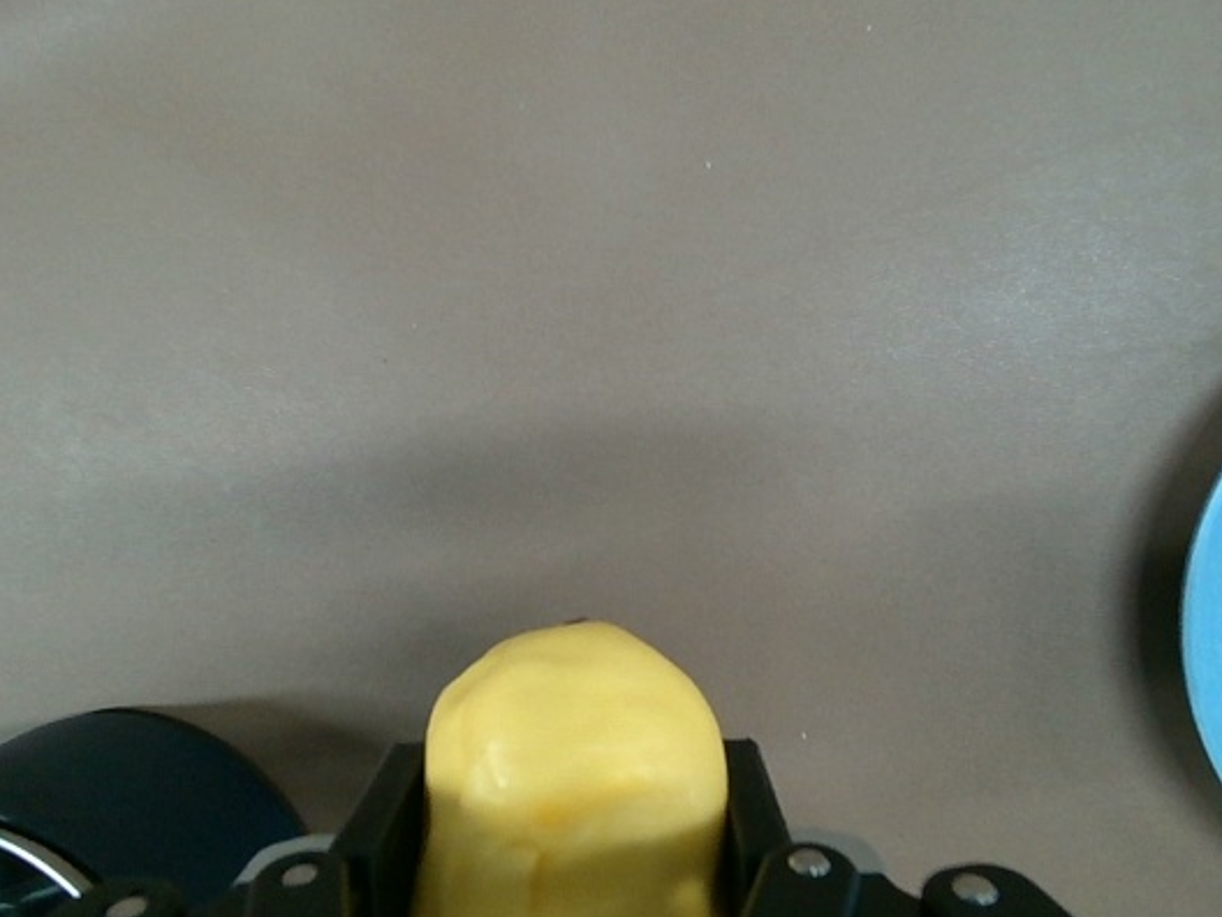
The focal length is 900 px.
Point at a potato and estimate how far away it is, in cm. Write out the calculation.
Position in the image: (572, 744)
Opposite edges: (428, 813), (722, 824)
Size in the image = sqrt((722 - 428)^2 + (824 - 813)^2) = 294 px
Real size ≈ 4.4 cm
Distance from the camera = focal length * real size / size in the image = 900 * 4.4 / 294 = 13.5 cm
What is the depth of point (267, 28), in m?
0.30
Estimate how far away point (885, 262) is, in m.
0.28
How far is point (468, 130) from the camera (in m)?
0.30
